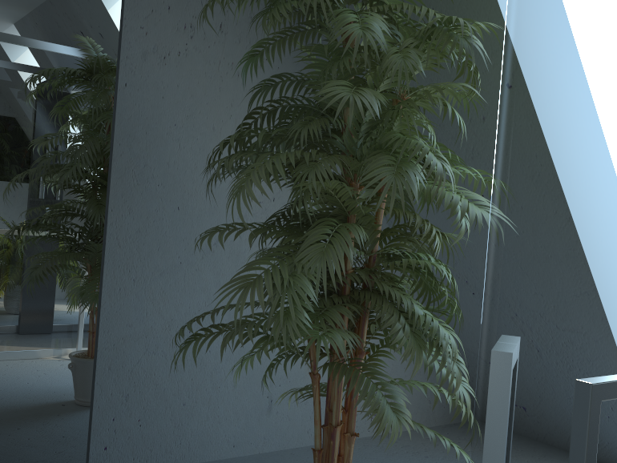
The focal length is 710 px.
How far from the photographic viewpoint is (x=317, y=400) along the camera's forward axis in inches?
83.8

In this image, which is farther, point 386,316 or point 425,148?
point 386,316

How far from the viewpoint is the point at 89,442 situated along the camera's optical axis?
2.81 metres

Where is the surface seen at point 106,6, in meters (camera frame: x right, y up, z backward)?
(-0.77, 0.86, -2.75)

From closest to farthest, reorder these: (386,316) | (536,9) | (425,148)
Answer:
(536,9) → (425,148) → (386,316)

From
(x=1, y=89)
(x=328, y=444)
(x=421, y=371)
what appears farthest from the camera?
(x=421, y=371)

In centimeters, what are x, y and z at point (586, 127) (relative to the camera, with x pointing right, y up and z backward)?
(18, 7, -45)

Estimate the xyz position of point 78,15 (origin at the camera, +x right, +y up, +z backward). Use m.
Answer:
(-0.86, 0.81, -2.69)

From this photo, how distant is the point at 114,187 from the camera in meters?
2.79

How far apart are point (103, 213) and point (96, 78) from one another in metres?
0.51

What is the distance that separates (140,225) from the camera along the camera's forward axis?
286 centimetres

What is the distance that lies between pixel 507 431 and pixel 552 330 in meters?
0.07

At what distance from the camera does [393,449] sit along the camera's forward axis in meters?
3.42

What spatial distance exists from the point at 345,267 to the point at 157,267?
1114mm

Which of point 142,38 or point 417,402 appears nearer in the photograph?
point 142,38

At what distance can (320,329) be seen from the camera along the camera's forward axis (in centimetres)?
198

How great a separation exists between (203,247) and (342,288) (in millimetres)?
1100

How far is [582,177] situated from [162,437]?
278cm

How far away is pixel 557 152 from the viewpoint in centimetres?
46

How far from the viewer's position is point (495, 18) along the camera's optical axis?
239 centimetres

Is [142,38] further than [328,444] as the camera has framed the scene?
Yes

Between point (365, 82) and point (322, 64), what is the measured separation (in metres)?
0.13

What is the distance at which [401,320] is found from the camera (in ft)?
6.33
